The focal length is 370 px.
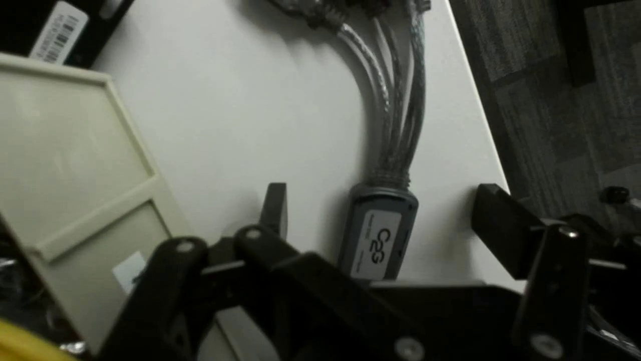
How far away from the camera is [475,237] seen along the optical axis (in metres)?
0.171

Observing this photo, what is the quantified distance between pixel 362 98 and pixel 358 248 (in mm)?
65

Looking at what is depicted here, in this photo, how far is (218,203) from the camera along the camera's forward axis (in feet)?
0.582

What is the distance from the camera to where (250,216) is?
17.6 cm

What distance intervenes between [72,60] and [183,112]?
0.046 m

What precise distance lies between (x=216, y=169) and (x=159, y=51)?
0.059 meters

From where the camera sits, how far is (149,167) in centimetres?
14.7

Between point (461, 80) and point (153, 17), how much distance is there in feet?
0.448

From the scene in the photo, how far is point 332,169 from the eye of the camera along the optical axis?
16.6 centimetres

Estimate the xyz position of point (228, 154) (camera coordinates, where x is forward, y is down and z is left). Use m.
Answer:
(0.172, -0.013, 0.044)

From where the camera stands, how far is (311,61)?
15.7 centimetres

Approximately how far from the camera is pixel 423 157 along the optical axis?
0.163 metres

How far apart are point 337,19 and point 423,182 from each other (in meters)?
0.078

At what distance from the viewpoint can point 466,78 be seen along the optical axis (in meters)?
0.154

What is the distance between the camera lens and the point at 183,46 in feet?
0.543

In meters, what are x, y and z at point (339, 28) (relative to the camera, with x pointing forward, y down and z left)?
(0.146, -0.061, -0.006)

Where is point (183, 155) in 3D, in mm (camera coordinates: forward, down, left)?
(176, -13, 67)

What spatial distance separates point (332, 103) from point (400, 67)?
0.104 ft
